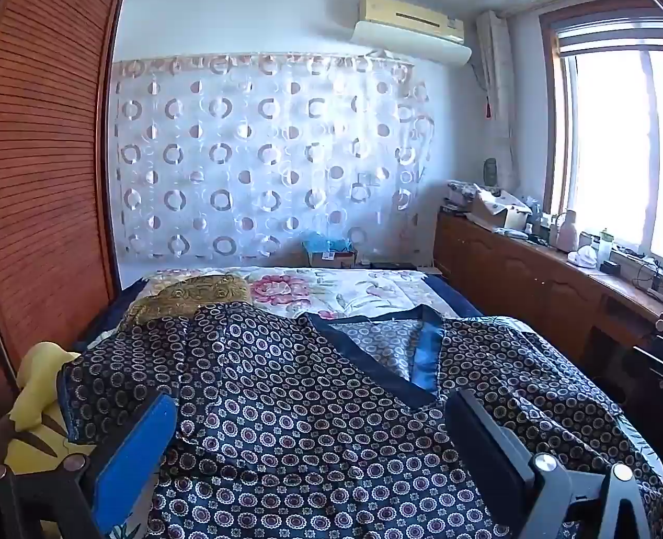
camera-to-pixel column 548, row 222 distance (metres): 1.6
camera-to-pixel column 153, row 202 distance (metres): 1.9
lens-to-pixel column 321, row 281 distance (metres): 1.4
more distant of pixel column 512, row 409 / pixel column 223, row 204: pixel column 223, row 204
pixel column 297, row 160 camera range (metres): 2.0
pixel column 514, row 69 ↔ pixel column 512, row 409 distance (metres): 2.4
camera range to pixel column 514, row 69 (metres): 1.7
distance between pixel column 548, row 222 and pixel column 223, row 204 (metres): 2.0
